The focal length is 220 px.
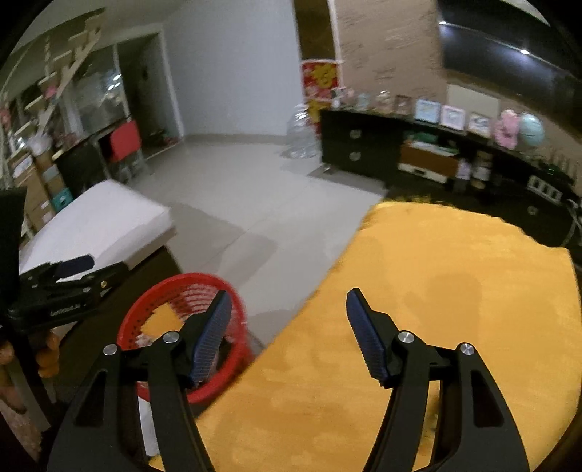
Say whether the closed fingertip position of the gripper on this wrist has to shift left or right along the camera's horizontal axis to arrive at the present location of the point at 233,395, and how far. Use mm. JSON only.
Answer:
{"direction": "left", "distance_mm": 62}

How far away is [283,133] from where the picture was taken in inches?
80.72

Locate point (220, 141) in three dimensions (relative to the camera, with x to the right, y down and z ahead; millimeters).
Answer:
(-869, -1239, 2557)

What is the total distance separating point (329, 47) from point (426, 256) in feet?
5.593

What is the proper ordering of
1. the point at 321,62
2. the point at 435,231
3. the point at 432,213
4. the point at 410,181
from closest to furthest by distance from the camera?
the point at 435,231, the point at 432,213, the point at 410,181, the point at 321,62

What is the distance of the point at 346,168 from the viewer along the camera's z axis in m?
1.437

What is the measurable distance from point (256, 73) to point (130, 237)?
6.858 feet

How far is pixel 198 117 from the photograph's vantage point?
2683mm

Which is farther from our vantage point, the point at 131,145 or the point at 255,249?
the point at 131,145

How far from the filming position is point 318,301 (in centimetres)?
28.4

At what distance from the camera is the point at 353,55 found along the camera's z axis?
1162mm

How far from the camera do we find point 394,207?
42.1cm

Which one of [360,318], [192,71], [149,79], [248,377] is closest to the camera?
[360,318]

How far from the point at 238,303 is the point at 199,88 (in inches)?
122.65

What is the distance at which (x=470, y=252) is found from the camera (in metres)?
0.304

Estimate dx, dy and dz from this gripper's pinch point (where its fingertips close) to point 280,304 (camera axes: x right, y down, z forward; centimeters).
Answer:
(-3.1, 18.7, 61.2)

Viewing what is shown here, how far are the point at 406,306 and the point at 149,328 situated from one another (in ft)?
1.209

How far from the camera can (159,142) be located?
3378mm

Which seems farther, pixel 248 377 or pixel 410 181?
pixel 410 181

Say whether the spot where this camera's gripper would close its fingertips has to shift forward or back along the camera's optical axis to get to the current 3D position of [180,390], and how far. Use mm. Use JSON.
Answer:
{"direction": "back", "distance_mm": 80}

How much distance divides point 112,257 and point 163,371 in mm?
495

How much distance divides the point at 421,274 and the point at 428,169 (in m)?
1.049

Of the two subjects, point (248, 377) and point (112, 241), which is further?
point (112, 241)

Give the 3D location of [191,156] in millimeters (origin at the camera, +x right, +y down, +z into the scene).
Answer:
(-1131, -949, 2291)

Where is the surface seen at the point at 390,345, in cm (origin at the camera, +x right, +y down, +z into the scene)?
(3.8, 4.0, 7.1)

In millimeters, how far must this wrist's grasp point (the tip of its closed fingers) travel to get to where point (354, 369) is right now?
149

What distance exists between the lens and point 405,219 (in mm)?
390
